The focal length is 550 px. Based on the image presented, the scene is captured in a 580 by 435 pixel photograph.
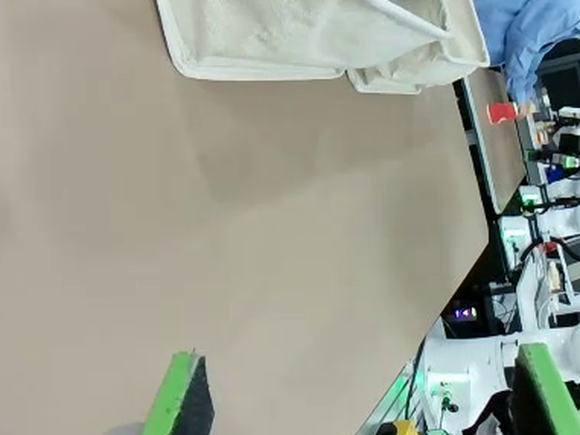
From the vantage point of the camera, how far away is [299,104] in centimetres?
50.2

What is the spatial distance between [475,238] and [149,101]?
829 mm

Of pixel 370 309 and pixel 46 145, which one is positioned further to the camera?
pixel 370 309

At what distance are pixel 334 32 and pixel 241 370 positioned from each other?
236 millimetres

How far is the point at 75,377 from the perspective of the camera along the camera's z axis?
9.79 inches

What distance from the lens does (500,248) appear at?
199.6cm

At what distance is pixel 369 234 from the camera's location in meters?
0.583

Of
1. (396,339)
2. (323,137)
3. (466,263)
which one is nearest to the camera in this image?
(323,137)

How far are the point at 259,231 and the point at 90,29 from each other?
19.0 cm

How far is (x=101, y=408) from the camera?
0.257 metres

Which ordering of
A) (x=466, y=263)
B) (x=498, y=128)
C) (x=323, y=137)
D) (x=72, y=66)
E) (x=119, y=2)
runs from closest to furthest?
(x=72, y=66) < (x=119, y=2) < (x=323, y=137) < (x=466, y=263) < (x=498, y=128)

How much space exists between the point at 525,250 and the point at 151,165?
198.5 centimetres

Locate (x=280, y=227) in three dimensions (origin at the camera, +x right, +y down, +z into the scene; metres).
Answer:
(-0.007, 0.008, 0.435)

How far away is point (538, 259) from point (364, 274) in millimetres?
2142

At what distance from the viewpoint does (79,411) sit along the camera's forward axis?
0.808 ft

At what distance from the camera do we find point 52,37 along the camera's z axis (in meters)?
0.270

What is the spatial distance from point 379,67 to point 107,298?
43.6 cm

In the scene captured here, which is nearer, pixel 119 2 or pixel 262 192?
pixel 119 2

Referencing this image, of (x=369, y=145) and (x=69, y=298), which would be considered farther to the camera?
(x=369, y=145)

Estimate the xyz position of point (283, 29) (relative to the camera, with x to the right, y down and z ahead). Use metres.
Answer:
(-0.005, -0.117, 0.332)

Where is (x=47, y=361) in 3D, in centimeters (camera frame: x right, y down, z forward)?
(-11.5, 6.7, 23.8)

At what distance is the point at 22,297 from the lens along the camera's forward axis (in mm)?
233

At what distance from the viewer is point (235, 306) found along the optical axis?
0.369 metres
